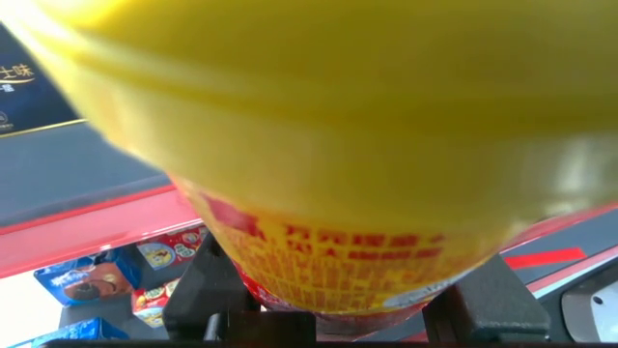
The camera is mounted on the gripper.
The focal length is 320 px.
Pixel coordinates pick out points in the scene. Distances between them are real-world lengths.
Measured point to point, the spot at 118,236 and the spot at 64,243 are 0.04 m apart.
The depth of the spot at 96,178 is 0.27 m.
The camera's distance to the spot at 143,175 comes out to 0.27 m.
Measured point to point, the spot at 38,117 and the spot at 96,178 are 0.10 m apart.
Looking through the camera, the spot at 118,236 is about 0.26 m away.
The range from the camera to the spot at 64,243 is 0.25 m.
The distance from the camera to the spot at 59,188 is 0.26 m.
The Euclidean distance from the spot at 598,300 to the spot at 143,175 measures 0.41 m.
